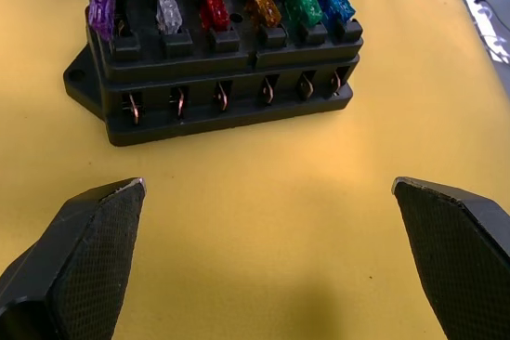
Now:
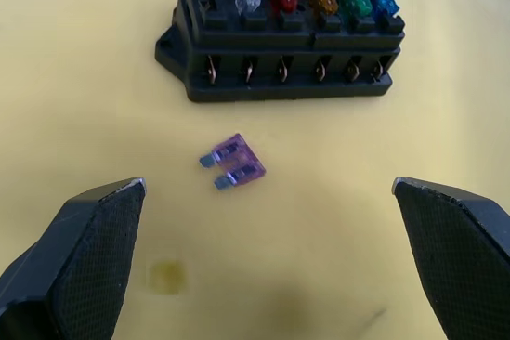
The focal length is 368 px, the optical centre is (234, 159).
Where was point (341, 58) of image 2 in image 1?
[290, 75]
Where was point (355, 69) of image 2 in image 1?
[308, 85]
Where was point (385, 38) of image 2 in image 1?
[340, 48]
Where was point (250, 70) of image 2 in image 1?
[181, 101]
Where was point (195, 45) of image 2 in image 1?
[106, 81]
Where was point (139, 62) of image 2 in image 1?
[48, 100]
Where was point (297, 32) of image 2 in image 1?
[233, 53]
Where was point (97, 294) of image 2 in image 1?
on the gripper
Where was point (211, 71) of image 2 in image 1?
[132, 109]
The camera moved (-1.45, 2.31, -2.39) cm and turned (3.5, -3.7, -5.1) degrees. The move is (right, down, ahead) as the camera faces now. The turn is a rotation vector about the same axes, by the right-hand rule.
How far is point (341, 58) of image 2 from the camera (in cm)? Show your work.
In image 1: (290, 75)
Lens distortion: small
Corrected for the turn = (290, 75) rotated by (-3.5, 3.7, 5.1) degrees = (320, 104)
Parallax in y = 104 - 58 = 46 px
Pixels from centre = 104 - 159 = -55 px
Depth = (focal length · move down - pixels from centre · move ahead) / parallax = (368 · 2.31 - (-55) · (-2.39)) / 46 = (850.08 - 131.45) / 46 = 718.63 / 46 = 15.6 cm
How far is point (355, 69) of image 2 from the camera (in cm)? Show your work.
In image 1: (308, 85)
Lens distortion: small
Corrected for the turn = (308, 85) rotated by (-3.5, 3.7, 5.1) degrees = (338, 115)
Parallax in y = 115 - 69 = 46 px
Pixels from centre = 115 - 159 = -44 px
Depth = (focal length · move down - pixels from centre · move ahead) / parallax = (368 · 2.31 - (-44) · (-2.39)) / 46 = (850.08 - 105.16) / 46 = 744.92 / 46 = 16.2 cm
